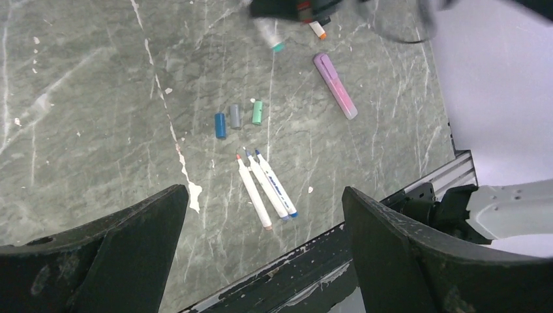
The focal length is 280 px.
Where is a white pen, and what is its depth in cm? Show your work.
Pixel: (242, 169)
Opposite edges: (236, 155), (269, 229)
Size in the image = √((269 − 236)² + (229 − 155)²) = 81 px
Real size ≈ 11.0 cm
Depth = focal length × real size ÷ size in the image = 280 × 11.0 ÷ 81 = 38.0 cm
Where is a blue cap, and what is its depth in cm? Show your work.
Pixel: (220, 117)
Opposite edges: (219, 112), (220, 138)
Size in the image = √((220 − 219)² + (138 − 112)²) = 26 px
Real size ≈ 3.4 cm
Depth = focal length × real size ÷ size in the image = 280 × 3.4 ÷ 26 = 36.6 cm
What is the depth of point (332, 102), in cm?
46.9
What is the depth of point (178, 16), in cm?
34.8
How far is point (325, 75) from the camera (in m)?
0.45
